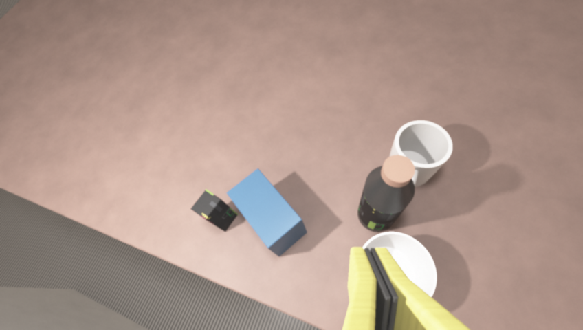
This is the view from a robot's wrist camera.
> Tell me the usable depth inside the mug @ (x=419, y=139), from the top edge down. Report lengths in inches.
3 inches.
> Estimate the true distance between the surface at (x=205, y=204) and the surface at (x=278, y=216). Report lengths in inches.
4 inches.
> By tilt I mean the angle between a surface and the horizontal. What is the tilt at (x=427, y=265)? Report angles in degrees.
88°.
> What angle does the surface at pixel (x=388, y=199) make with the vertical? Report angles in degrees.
23°.
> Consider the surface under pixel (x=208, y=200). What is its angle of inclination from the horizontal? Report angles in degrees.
0°.
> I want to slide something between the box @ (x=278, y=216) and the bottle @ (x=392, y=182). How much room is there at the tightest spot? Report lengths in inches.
3 inches.
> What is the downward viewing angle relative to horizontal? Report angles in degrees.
64°.
